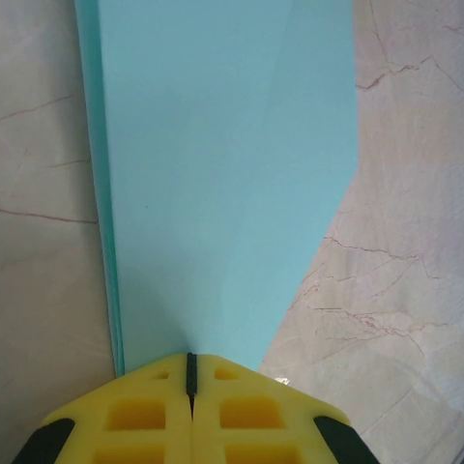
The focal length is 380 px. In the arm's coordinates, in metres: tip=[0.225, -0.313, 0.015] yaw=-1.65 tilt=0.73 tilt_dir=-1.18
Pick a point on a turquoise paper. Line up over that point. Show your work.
Turquoise paper: pixel (223, 121)
Where the gripper would land: (184, 371)
Error right in the picture ≈ 0.010 m
Error up in the picture ≈ 0.062 m
Picture right, in the arm's axes = (cos(yaw), sin(yaw)) = (cos(-1.65), sin(-1.65)) = (-0.079, -0.997)
Picture up, in the arm's axes = (-sin(yaw), cos(yaw)) = (0.997, -0.079)
Move = error right · picture right + error up · picture up = 0.010 · (-0.079, -0.997) + 0.062 · (0.997, -0.079) = (0.061, -0.015) m
Goal = tip + move = (0.225, -0.313) + (0.061, -0.015) = (0.286, -0.328) m
Distance to move = √(0.061² + (-0.015)²) = 0.063 m
Lined up to begin with (within 0.02 m)? 0.063 ≥ 0.02, so no
